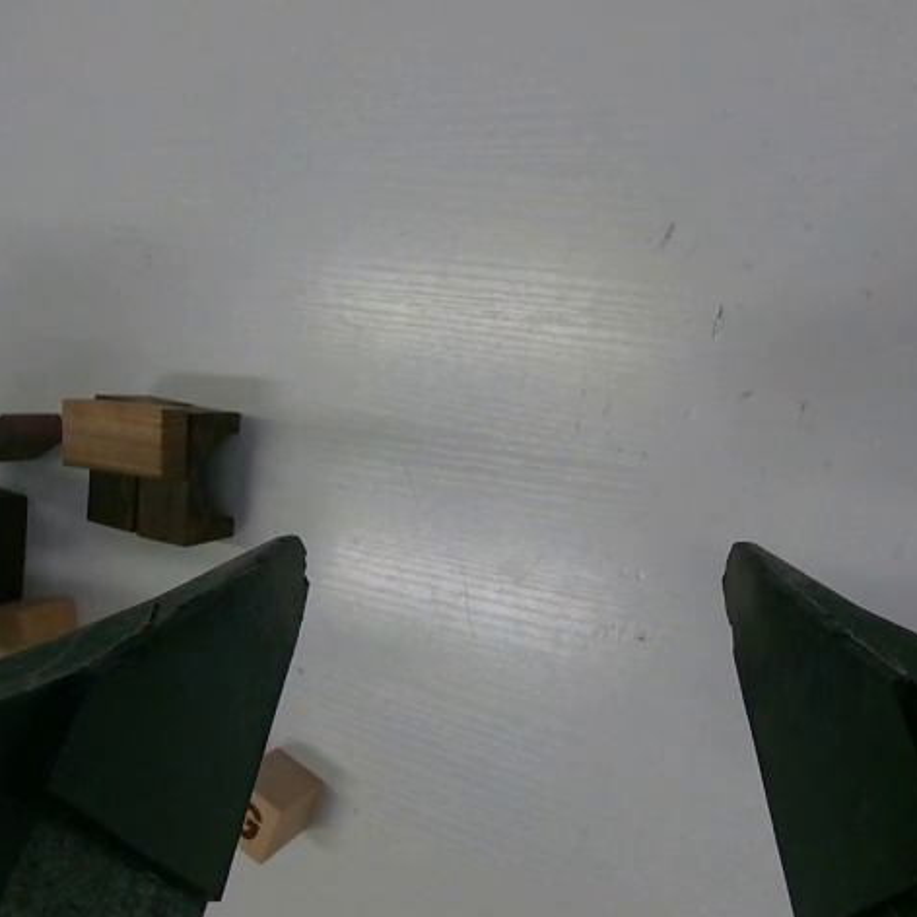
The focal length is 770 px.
If I poke the right side of the tan block at (129, 438), as seen in the image, does it move closer to the brown block at (288, 791)? -> no
Using pixel coordinates with the origin at the top-left corner, does the brown block at (288, 791) have a larger x value than the tan block at (129, 438)? -> yes
